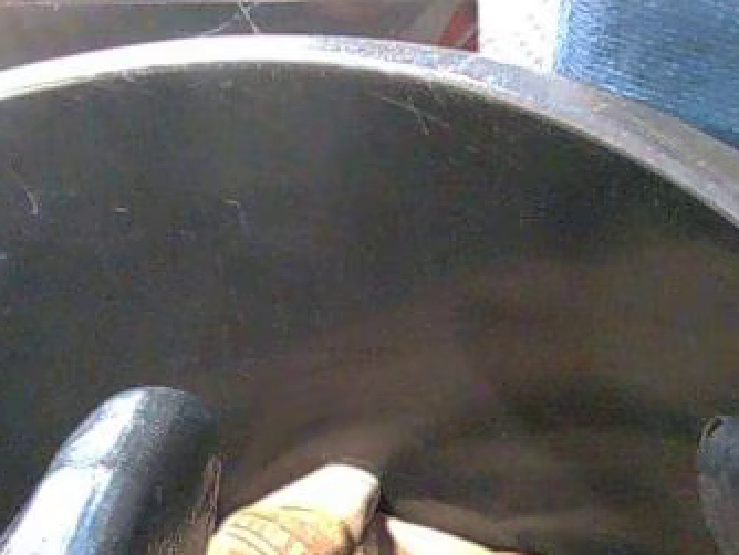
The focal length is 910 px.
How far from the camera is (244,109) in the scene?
0.591ft

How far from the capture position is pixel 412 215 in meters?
0.185

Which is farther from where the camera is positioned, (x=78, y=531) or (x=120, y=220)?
(x=120, y=220)

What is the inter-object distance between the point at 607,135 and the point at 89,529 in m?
0.096

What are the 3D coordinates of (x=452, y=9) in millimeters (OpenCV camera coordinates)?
(38, -120, 416)

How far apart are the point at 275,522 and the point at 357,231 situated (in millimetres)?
110

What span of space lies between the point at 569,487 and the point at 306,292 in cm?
8.3

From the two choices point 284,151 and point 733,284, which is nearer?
point 733,284

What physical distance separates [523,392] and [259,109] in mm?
91

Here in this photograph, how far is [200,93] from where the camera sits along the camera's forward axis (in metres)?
0.180

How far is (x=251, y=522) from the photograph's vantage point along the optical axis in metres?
0.265

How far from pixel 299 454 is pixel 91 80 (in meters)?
0.131

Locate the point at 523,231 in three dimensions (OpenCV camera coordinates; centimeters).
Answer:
(2.8, -0.8, 16.7)

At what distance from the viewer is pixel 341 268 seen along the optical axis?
0.211 meters

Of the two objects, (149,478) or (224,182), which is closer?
(149,478)

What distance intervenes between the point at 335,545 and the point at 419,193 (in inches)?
5.07

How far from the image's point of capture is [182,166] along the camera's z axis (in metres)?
0.196

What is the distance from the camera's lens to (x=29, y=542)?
0.067m

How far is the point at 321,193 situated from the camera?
0.192 m

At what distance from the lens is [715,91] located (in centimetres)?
25.3

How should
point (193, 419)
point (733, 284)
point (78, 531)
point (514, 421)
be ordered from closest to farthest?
1. point (78, 531)
2. point (193, 419)
3. point (733, 284)
4. point (514, 421)

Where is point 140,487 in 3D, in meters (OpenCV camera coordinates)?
(-0.019, 0.018, 0.075)

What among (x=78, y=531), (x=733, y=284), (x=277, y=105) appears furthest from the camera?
(x=277, y=105)
